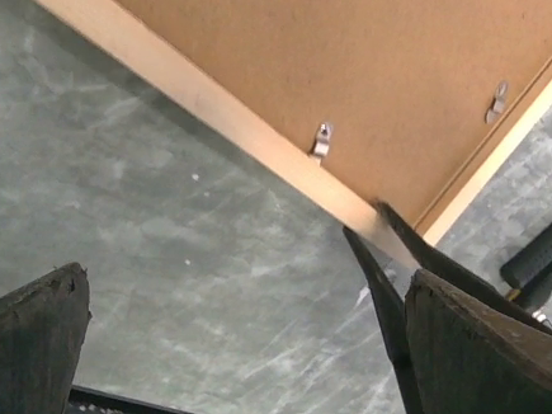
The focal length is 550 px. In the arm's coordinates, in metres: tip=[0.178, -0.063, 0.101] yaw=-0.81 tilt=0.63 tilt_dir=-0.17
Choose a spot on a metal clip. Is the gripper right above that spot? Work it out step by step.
Metal clip: pixel (320, 147)
Spot straight below the gripper: (135, 151)
Offset right in the picture: about 0.081 m
Offset up in the picture: about -0.011 m
Picture right, in the arm's axes = (cos(yaw), sin(yaw)) = (cos(-0.81), sin(-0.81)) = (0.689, -0.724)
Picture up, in the arm's axes = (-sin(yaw), cos(yaw)) = (0.724, 0.689)
Move = offset right * picture right + offset up * picture up = 0.081 * (0.689, -0.724) + (-0.011) * (0.724, 0.689) = (0.048, -0.066) m
Target = tip + move = (0.178, -0.063) + (0.048, -0.066) = (0.226, -0.129) m
Length of the move = sqrt(0.048^2 + (-0.066)^2) = 0.082 m
Lined up (within 0.02 m)? 0.082 >= 0.02, so no
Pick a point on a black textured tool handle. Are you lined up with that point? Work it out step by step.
Black textured tool handle: pixel (522, 268)
Spot straight below the gripper: (135, 151)
Offset right in the picture: about 0.263 m
Offset up in the picture: about -0.141 m
Picture right, in the arm's axes = (cos(yaw), sin(yaw)) = (cos(-0.81), sin(-0.81)) = (0.689, -0.724)
Picture up, in the arm's axes = (-sin(yaw), cos(yaw)) = (0.724, 0.689)
Move = offset right * picture right + offset up * picture up = 0.263 * (0.689, -0.724) + (-0.141) * (0.724, 0.689) = (0.079, -0.288) m
Target = tip + move = (0.178, -0.063) + (0.079, -0.288) = (0.257, -0.351) m
Length of the move = sqrt(0.079^2 + (-0.288)^2) = 0.299 m
Lined up (within 0.02 m)? 0.299 >= 0.02, so no
